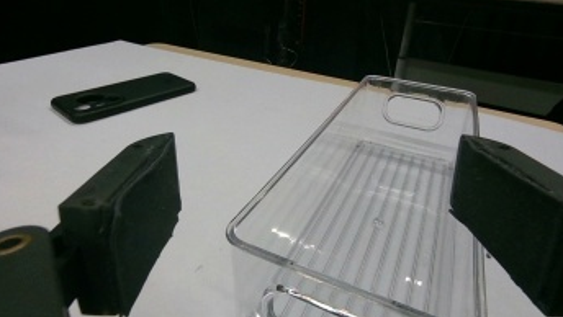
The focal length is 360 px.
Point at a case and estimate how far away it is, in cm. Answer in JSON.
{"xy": [357, 255], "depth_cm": 23.4}
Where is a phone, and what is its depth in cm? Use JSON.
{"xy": [90, 105], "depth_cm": 41.2}
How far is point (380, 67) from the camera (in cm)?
196.7
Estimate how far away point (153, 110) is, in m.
0.428
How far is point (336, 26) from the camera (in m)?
2.020
